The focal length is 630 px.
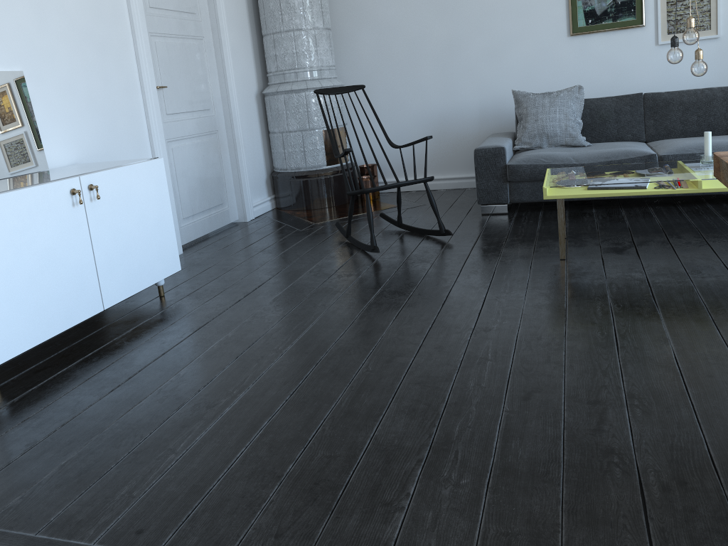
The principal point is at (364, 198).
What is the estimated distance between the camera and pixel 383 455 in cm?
169

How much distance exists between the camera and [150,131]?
4031 millimetres

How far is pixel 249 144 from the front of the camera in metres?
5.28

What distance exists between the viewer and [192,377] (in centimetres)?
230

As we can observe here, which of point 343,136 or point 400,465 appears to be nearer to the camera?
point 400,465

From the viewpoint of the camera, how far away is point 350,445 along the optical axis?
5.75ft

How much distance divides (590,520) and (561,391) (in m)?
0.58

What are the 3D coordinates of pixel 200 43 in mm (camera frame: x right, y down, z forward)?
(-1243, -1184, 4770)

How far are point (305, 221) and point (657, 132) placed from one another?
274 cm

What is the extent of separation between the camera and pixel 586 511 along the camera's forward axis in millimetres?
1395

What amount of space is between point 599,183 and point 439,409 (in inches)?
327

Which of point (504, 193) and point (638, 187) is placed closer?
point (638, 187)

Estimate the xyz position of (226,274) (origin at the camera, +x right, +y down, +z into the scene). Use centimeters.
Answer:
(-80, 44, 363)

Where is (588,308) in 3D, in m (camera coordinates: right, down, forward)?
(0.91, 0.45, 2.54)

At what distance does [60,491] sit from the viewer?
66.2 inches

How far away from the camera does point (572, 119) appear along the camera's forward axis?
181 inches

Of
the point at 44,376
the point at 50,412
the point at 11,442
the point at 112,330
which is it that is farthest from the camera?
the point at 112,330

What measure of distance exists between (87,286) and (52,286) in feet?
0.64

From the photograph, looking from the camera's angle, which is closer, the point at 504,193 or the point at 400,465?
the point at 400,465

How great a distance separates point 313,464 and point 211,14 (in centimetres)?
399

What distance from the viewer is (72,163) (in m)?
3.41

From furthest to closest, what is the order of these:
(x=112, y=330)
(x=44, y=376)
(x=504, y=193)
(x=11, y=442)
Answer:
(x=504, y=193)
(x=112, y=330)
(x=44, y=376)
(x=11, y=442)

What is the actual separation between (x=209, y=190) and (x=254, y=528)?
11.6 feet
